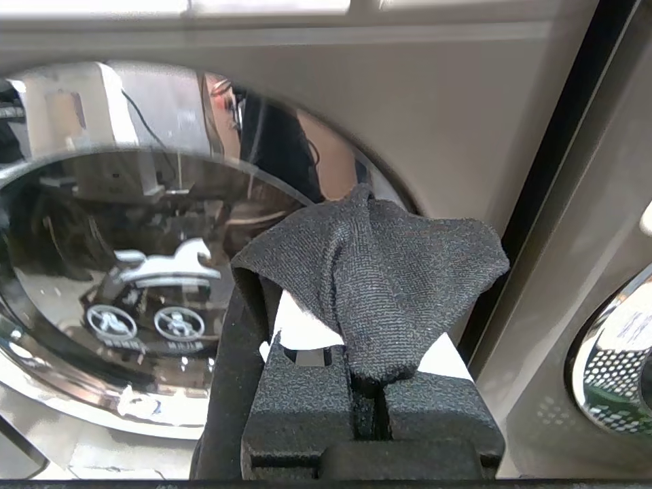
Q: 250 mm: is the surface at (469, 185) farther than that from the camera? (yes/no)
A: Yes
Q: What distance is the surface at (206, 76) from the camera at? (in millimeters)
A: The depth is 278 mm.
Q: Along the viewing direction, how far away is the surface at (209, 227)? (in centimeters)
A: The depth is 38.8 cm.
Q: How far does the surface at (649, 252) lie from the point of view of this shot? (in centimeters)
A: Around 39.7 cm.
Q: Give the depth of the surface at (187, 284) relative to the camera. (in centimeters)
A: Somewhere near 43.8 cm.
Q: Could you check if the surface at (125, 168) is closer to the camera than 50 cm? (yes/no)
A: Yes
